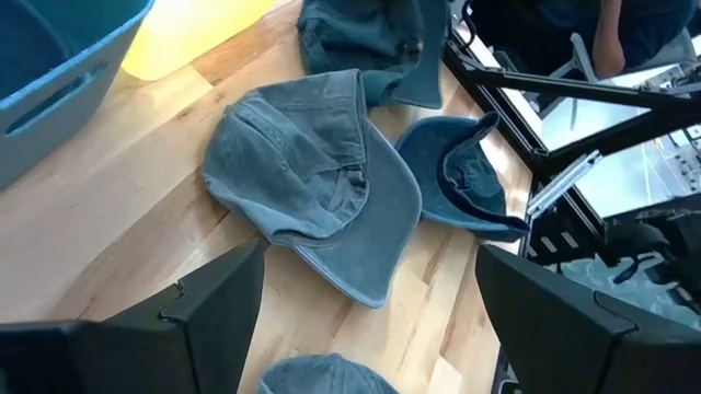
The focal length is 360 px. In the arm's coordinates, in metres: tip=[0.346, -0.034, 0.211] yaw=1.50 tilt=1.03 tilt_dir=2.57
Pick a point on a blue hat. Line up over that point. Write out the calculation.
Blue hat: pixel (376, 36)
Where the gripper would land: (187, 337)
Gap right in the image: about 0.120 m
Gap up in the image: about 0.336 m
Image right, in the arm's axes = (cos(yaw), sin(yaw)) = (cos(1.50), sin(1.50)) = (0.071, 0.997)
Image up, in the arm's axes = (-sin(yaw), cos(yaw)) = (-0.997, 0.071)
Move = gap right * image right + gap up * image up = 0.120 * (0.071, 0.997) + 0.336 * (-0.997, 0.071) = (-0.326, 0.143) m
Target = tip + move = (0.346, -0.034) + (-0.326, 0.143) = (0.020, 0.109) m
Distance to move = sqrt((-0.326)^2 + 0.143^2) = 0.356 m
Already lined up (within 0.02 m)? 0.356 >= 0.02, so no
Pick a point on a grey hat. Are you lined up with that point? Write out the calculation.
Grey hat: pixel (310, 373)
Where the gripper would land: (187, 337)
Gap right in the image: about 0.096 m
Gap up in the image: about -0.022 m
Image right, in the arm's axes = (cos(yaw), sin(yaw)) = (cos(1.50), sin(1.50)) = (0.071, 0.997)
Image up, in the arm's axes = (-sin(yaw), cos(yaw)) = (-0.997, 0.071)
Move = gap right * image right + gap up * image up = 0.096 * (0.071, 0.997) + (-0.022) * (-0.997, 0.071) = (0.029, 0.094) m
Target = tip + move = (0.346, -0.034) + (0.029, 0.094) = (0.375, 0.060) m
Distance to move = sqrt(0.029^2 + 0.094^2) = 0.098 m
Lined up (within 0.02 m)? 0.098 >= 0.02, so no
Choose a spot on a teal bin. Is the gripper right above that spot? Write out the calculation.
Teal bin: pixel (67, 37)
Where the gripper would land: (187, 337)
Gap right in the image: about -0.134 m
Gap up in the image: about 0.193 m
Image right, in the arm's axes = (cos(yaw), sin(yaw)) = (cos(1.50), sin(1.50)) = (0.071, 0.997)
Image up, in the arm's axes = (-sin(yaw), cos(yaw)) = (-0.997, 0.071)
Move = gap right * image right + gap up * image up = -0.134 * (0.071, 0.997) + 0.193 * (-0.997, 0.071) = (-0.202, -0.120) m
Target = tip + move = (0.346, -0.034) + (-0.202, -0.120) = (0.144, -0.154) m
Distance to move = sqrt((-0.202)^2 + (-0.120)^2) = 0.235 m
Lined up (within 0.02 m)? 0.235 >= 0.02, so no
